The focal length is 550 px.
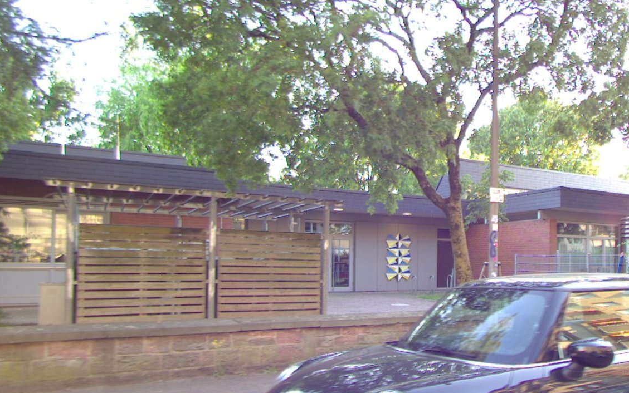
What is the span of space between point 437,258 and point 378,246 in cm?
423

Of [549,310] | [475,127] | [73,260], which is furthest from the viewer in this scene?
[475,127]

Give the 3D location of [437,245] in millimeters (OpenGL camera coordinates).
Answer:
(5729, -2169, -24900)

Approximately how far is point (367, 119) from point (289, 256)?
3.26 m

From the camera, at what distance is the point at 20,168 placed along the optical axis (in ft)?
49.0

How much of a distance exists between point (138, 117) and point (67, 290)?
98.5 feet

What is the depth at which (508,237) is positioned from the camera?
2056cm

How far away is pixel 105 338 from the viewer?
6155 millimetres

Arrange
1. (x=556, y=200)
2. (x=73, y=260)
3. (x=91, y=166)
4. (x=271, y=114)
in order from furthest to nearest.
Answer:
1. (x=556, y=200)
2. (x=91, y=166)
3. (x=73, y=260)
4. (x=271, y=114)

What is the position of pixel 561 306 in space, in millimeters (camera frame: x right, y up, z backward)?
(1433, -613, -2986)

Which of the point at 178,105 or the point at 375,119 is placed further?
the point at 178,105

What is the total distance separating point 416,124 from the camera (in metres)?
7.56

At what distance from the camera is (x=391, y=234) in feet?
73.6

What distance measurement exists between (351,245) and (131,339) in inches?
630

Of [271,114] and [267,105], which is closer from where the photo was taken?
[267,105]

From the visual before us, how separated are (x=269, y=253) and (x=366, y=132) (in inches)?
136

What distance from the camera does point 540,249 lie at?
743 inches

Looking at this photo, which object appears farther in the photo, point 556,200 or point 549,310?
point 556,200

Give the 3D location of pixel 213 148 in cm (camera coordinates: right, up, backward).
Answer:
(-133, 60, -777)

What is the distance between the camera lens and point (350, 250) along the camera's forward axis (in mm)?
21923

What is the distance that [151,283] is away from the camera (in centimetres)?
881

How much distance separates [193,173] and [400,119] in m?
10.3

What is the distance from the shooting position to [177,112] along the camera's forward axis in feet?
36.7
